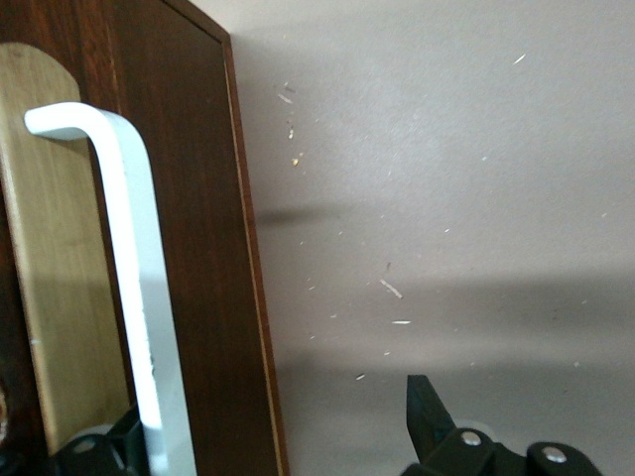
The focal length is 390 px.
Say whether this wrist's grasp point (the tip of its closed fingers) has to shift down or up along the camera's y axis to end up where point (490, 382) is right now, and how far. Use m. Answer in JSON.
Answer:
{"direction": "down", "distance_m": 0.023}

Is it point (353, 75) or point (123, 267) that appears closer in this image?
point (123, 267)

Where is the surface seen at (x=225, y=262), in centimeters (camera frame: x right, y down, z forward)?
(-5.6, 1.2, 22.6)

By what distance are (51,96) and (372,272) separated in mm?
185

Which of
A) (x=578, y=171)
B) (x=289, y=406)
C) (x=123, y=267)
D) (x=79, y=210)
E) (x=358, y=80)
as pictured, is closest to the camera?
(x=123, y=267)

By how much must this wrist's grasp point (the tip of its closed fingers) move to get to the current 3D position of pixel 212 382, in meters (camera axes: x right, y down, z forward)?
(-0.046, 0.012, 0.038)

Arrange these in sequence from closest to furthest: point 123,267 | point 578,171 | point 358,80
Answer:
1. point 123,267
2. point 578,171
3. point 358,80

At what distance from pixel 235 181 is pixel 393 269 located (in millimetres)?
115

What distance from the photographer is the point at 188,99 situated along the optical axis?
0.677ft

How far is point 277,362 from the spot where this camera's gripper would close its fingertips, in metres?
0.114

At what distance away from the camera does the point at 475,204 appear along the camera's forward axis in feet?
0.737

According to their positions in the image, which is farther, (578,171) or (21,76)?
(578,171)

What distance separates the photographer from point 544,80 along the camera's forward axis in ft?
0.681

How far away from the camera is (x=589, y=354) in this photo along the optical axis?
215mm

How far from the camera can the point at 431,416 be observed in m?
0.117

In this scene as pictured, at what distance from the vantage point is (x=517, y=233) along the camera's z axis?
219mm

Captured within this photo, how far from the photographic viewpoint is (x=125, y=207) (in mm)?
115

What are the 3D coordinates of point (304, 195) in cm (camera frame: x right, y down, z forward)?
(-1.1, -3.1, 25.5)

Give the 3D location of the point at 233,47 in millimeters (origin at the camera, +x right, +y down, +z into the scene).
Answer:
(-59, -132, 259)

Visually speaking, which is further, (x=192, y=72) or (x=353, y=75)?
(x=353, y=75)

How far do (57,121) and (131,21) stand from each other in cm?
8.2

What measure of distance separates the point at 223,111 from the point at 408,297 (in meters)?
0.165

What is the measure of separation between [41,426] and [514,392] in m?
0.234

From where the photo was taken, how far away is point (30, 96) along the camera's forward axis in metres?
0.126

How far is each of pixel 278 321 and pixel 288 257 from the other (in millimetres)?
47

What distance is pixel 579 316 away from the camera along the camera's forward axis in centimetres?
21.4

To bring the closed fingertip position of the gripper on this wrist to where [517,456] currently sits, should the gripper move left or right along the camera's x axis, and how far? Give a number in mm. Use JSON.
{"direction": "right", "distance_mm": 64}
